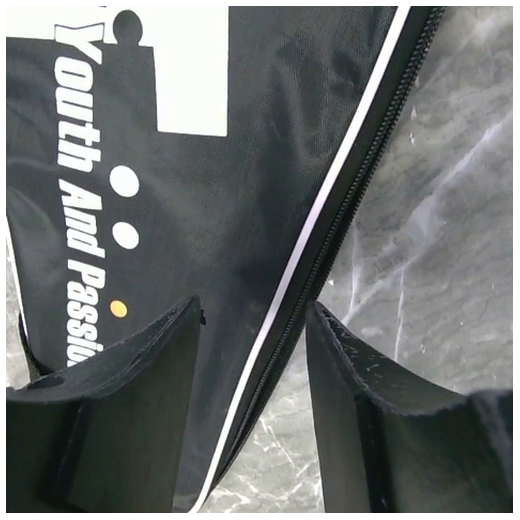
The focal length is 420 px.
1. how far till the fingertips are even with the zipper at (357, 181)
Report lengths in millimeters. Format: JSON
{"answer_mm": 40}
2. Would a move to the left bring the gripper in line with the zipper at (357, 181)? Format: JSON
{"answer": false}
